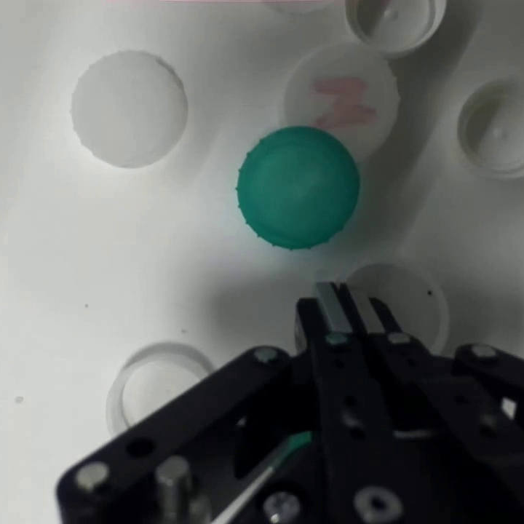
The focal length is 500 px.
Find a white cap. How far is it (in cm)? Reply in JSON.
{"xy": [341, 92], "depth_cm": 16.4}
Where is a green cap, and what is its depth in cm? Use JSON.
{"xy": [299, 172], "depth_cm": 15.7}
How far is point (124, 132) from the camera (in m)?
0.173
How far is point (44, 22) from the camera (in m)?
0.185
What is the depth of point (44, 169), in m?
0.187
